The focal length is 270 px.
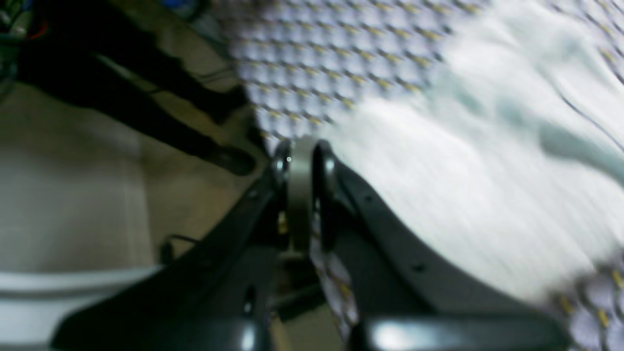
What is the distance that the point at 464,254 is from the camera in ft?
0.64

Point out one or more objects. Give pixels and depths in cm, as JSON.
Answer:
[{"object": "T-shirt", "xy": [487, 171], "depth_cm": 20.2}]

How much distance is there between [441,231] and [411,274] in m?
0.17

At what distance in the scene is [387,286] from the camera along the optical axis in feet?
0.20

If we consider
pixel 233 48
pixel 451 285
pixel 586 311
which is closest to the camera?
pixel 451 285

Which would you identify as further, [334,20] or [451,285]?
[334,20]

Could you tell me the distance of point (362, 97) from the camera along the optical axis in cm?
25.8

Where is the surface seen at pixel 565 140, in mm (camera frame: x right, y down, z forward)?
(180, -25, 188)

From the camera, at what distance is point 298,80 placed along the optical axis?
0.948ft

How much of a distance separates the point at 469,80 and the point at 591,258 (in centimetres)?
15.3

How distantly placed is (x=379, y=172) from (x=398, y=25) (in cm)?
15.3

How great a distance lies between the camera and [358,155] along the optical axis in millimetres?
240

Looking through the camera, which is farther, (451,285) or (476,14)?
(476,14)

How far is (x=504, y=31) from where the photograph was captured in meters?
0.23

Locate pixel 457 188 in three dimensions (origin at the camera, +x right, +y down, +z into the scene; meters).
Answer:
(0.112, 0.010, 0.208)

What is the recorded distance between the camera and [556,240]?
17.6cm

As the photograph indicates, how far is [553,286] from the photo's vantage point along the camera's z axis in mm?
172

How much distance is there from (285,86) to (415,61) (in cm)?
13.3
